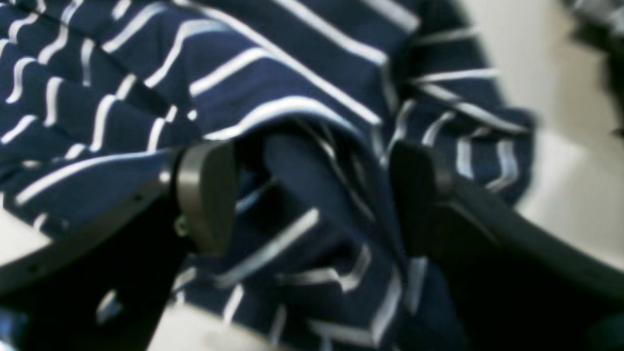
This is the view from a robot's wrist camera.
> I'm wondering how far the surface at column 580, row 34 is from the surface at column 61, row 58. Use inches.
14.8 inches
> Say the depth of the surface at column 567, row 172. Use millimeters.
212 millimeters
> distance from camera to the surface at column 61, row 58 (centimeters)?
15.9 centimeters
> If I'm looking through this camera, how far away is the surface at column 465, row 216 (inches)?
2.6 inches
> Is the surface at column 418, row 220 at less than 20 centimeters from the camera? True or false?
True
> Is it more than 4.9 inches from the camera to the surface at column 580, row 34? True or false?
True
